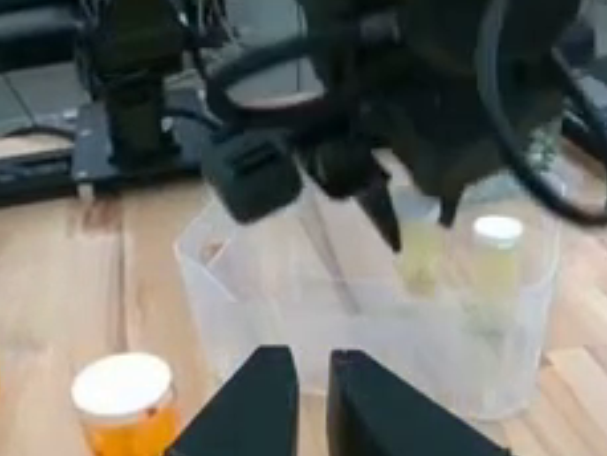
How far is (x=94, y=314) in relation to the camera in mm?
551

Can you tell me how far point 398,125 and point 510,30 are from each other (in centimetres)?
7.7

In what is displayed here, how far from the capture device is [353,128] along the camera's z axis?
36.9cm

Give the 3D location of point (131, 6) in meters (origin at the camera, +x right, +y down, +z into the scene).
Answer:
(-0.133, -0.169, 0.649)

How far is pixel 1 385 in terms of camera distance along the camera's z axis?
488 millimetres

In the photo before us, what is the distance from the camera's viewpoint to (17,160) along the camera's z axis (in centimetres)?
74.8

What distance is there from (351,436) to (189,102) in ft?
2.375

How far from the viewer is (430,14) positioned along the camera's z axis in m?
0.266

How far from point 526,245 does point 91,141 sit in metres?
0.428

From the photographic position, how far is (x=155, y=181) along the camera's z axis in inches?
28.85

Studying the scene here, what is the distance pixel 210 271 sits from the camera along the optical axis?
489mm

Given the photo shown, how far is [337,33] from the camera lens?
34.0 centimetres

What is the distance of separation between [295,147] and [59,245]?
332 mm

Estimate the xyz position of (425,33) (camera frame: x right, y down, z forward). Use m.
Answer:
(0.037, -0.061, 0.271)

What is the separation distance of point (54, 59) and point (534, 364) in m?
0.800

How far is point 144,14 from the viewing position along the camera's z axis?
66.0 cm

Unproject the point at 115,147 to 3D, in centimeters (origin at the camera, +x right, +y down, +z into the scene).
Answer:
(-16.3, -6.9, 72.9)

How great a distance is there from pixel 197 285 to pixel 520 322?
0.163m
